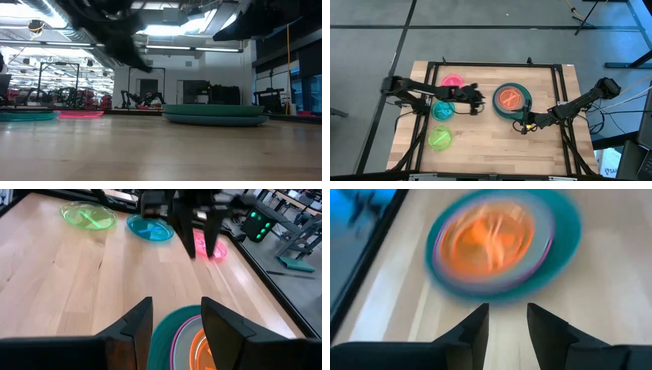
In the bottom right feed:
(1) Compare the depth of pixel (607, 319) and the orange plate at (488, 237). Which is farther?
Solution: the orange plate at (488, 237)
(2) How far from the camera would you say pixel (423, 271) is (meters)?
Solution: 0.302 meters
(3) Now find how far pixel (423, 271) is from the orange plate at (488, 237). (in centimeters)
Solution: 13.7 centimeters
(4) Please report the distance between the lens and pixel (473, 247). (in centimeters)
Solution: 28.0 centimeters
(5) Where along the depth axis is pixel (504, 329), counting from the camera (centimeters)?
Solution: 21.9 centimeters
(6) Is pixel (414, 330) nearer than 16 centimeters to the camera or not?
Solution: no
